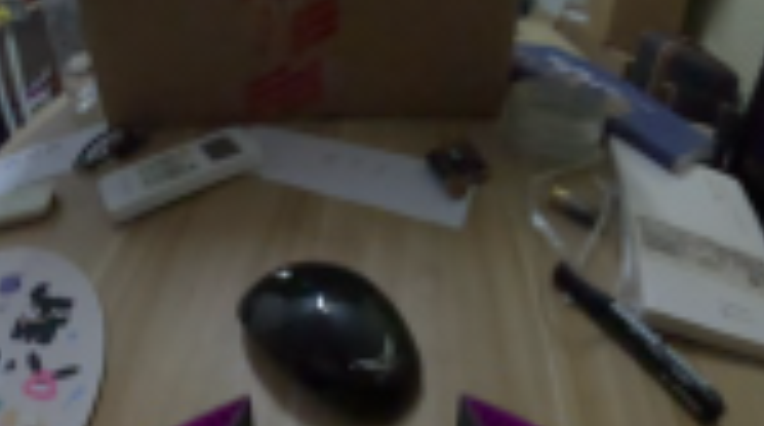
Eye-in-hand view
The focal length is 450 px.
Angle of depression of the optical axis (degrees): 38 degrees
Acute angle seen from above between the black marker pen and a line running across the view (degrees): 49 degrees
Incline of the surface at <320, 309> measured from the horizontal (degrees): 7 degrees
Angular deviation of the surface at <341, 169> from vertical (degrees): 89 degrees
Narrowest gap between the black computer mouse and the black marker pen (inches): 4.2 inches
